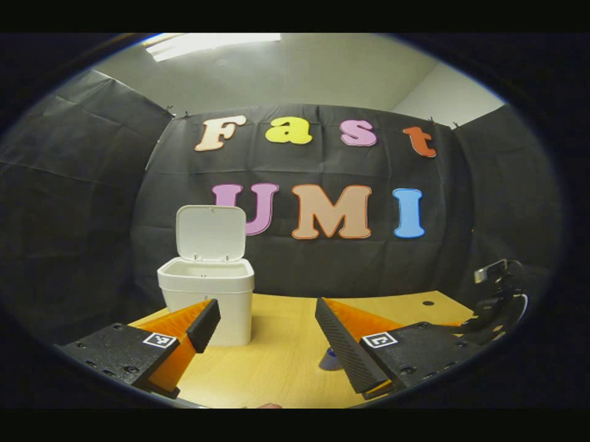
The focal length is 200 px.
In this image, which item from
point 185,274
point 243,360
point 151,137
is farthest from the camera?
point 151,137

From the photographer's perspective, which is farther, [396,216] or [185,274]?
[396,216]

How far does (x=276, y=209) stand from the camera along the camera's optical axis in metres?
0.828

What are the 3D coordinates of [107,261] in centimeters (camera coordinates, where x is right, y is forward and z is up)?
(-87.5, 56.9, -22.3)

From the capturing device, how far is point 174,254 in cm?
80.9

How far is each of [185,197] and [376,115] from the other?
1.124m

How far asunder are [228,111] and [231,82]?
1137 millimetres

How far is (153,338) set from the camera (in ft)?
0.188

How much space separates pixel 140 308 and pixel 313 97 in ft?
8.305

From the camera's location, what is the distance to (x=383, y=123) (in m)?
0.824

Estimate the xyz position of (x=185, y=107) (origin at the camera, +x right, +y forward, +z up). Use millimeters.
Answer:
(-1133, 1496, 1430)

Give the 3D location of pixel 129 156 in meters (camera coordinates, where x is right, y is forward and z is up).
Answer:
(-0.839, 0.674, 0.392)

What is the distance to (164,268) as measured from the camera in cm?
33.7

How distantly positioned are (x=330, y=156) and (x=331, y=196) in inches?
8.78

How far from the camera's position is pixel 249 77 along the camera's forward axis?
1497mm

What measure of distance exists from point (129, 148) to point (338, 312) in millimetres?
1147

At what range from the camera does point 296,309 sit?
68.7cm

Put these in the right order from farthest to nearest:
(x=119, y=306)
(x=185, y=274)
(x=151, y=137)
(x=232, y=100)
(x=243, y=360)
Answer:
(x=232, y=100) → (x=151, y=137) → (x=119, y=306) → (x=185, y=274) → (x=243, y=360)

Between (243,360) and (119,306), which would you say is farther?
(119,306)

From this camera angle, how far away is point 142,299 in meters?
0.739

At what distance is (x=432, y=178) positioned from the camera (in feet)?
2.476

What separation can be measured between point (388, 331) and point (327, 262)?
75.5 centimetres

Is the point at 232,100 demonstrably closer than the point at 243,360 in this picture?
No
